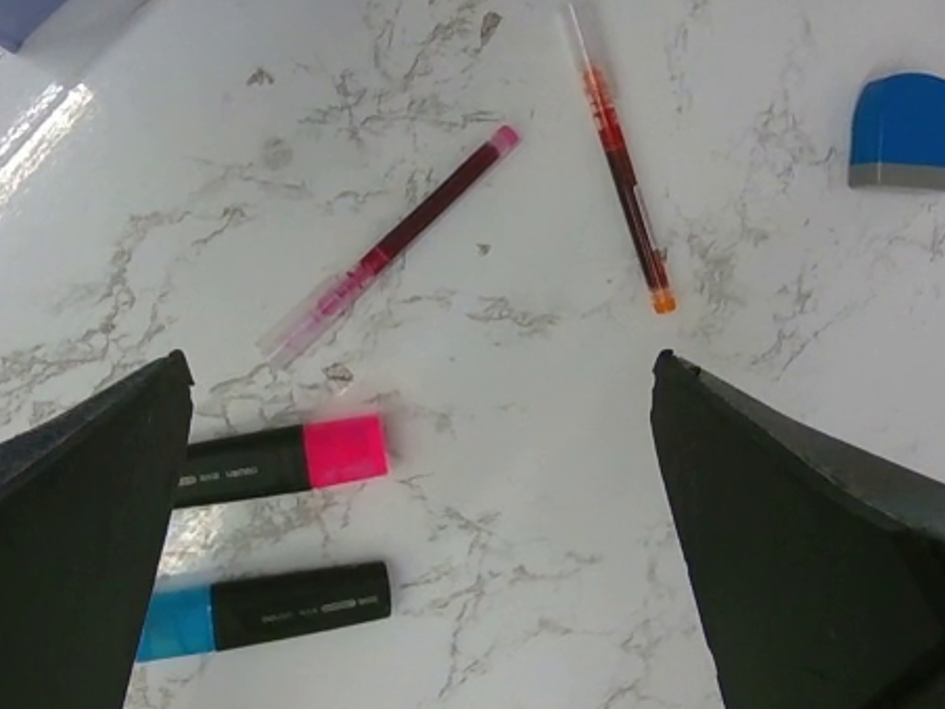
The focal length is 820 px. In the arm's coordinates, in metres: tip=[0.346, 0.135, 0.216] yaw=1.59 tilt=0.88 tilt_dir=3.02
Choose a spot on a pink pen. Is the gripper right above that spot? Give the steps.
Pink pen: at (314, 316)
Spot straight below the gripper: (346, 317)
Error right in the picture ≈ -0.013 m
Error up in the picture ≈ 0.001 m
Picture right, in the arm's axes = (cos(yaw), sin(yaw)) = (cos(1.59), sin(1.59)) = (-0.019, 1.000)
Picture up, in the arm's axes = (-sin(yaw), cos(yaw)) = (-1.000, -0.019)
Move = error right · picture right + error up · picture up = -0.013 · (-0.019, 1.000) + 0.001 · (-1.000, -0.019) = (-0.001, -0.013) m
New position = tip + move = (0.346, 0.135) + (-0.001, -0.013) = (0.345, 0.122) m
Distance to move = √((-0.001)² + (-0.013)²) = 0.013 m
Lined up (within 0.02 m)? 0.013 < 0.02, so yes
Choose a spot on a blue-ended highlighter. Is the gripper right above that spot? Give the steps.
Blue-ended highlighter: at (235, 613)
Spot straight below the gripper: (346, 317)
Error right in the picture ≈ -0.047 m
Error up in the picture ≈ -0.118 m
Picture right, in the arm's axes = (cos(yaw), sin(yaw)) = (cos(1.59), sin(1.59)) = (-0.019, 1.000)
Picture up, in the arm's axes = (-sin(yaw), cos(yaw)) = (-1.000, -0.019)
Move = error right · picture right + error up · picture up = -0.047 · (-0.019, 1.000) + (-0.118) · (-1.000, -0.019) = (0.119, -0.045) m
New position = tip + move = (0.346, 0.135) + (0.119, -0.045) = (0.465, 0.090) m
Distance to move = √(0.119² + (-0.045)²) = 0.127 m
Lined up (within 0.02 m)? 0.127 ≥ 0.02, so no
